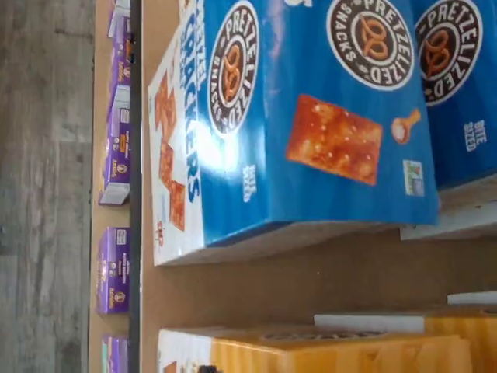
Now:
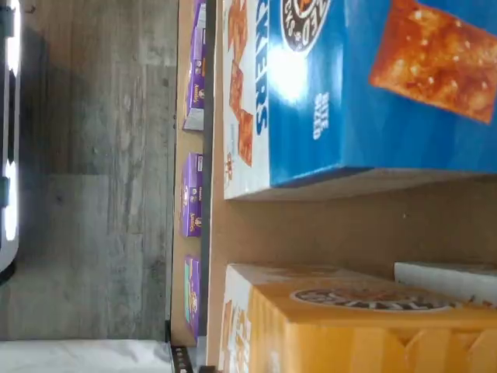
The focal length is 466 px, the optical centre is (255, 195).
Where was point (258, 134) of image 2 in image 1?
[191, 201]
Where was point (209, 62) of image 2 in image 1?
[135, 139]
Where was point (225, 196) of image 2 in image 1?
[155, 263]
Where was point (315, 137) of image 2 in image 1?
[245, 200]
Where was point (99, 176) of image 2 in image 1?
[6, 257]
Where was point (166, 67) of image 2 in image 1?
[81, 144]
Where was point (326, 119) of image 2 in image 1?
[254, 185]
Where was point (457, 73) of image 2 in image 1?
[348, 149]
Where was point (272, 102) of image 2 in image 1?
[204, 174]
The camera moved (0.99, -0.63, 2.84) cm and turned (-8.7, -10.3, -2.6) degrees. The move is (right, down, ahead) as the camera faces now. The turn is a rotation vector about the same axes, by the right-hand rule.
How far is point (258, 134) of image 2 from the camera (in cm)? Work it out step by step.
Match in image 1: (191, 201)
Lens distortion: small
Corrected for the turn = (191, 201) rotated by (8.7, 10.3, 2.6) degrees = (277, 129)
Shift in x = 277 - 258 = 19 px
Pixels from centre = 277 - 255 = 22 px
Depth = (focal length * move right - pixels from centre * move ahead) / shift = (466 * 0.99 - 22 * 2.84) / 19 = (461.34 - 62.48) / 19 = 398.86 / 19 = 21.0 cm
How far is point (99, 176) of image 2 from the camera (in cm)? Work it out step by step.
Match in image 1: (6, 257)
Lens distortion: small
Corrected for the turn = (6, 257) rotated by (8.7, 10.3, 2.6) degrees = (106, 175)
Shift in x = 106 - 99 = 7 px, too small to triangulate
Depth by eye ~ 99.4 cm
